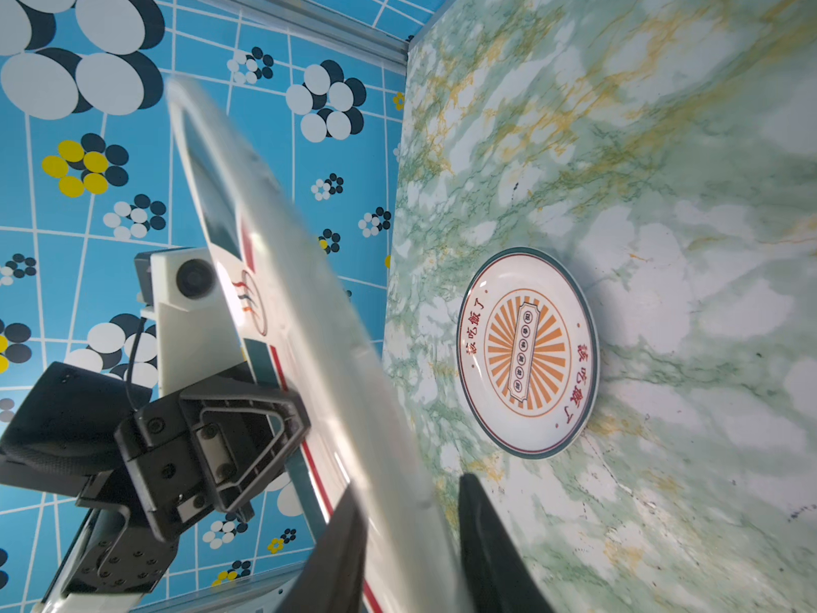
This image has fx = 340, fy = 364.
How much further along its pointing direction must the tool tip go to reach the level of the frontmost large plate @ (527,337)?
20.5 cm from the fingertips.
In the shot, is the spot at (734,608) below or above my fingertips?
The spot at (734,608) appears below the fingertips in the shot.
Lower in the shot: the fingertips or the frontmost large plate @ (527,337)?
In the shot, the fingertips appear lower than the frontmost large plate @ (527,337).
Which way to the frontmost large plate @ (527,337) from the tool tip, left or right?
I'm going with right.
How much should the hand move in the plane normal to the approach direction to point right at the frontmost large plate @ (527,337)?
It's 11.2 cm to the right and 8.0 cm down.
